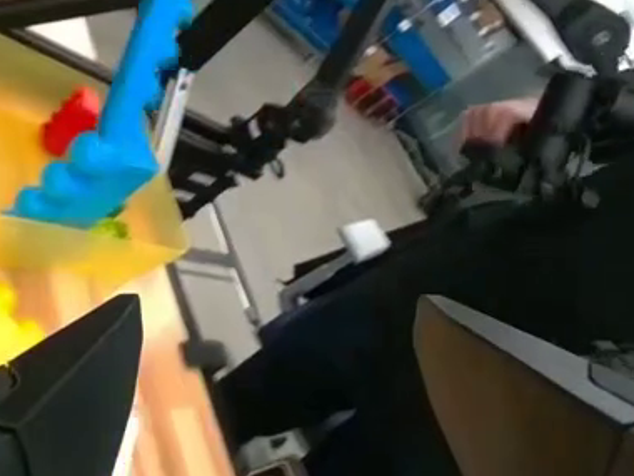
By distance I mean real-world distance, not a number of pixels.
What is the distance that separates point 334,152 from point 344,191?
507 millimetres

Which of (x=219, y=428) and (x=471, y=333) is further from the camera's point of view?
(x=219, y=428)

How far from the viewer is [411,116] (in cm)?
576.1

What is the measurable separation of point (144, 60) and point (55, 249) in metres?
0.237

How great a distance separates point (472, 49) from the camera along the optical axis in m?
5.565

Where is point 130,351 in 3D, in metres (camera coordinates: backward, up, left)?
(-0.093, -0.020, 0.033)

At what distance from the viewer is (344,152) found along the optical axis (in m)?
4.789

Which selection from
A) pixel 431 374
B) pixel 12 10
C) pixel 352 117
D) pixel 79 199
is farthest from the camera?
pixel 352 117

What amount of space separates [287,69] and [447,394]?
490.6 centimetres

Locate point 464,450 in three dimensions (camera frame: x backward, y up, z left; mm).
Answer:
(-93, -35, -24)

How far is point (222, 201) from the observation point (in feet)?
8.421

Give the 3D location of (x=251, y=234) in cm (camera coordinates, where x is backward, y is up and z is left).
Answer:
(-262.6, 1.6, 32.8)

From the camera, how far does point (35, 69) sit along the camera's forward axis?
446mm

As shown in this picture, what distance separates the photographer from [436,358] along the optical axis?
0.101 meters

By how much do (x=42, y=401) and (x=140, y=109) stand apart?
156mm

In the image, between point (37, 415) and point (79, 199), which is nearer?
point (37, 415)

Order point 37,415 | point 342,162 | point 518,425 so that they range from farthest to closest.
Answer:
point 342,162 > point 518,425 > point 37,415

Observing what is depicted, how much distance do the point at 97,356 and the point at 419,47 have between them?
19.416 feet

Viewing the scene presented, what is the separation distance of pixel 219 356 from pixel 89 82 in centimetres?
29.2

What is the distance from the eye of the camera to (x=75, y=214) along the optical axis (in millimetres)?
361

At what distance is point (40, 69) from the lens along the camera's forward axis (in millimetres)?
449

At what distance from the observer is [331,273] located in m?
1.455

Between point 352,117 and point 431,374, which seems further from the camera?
point 352,117
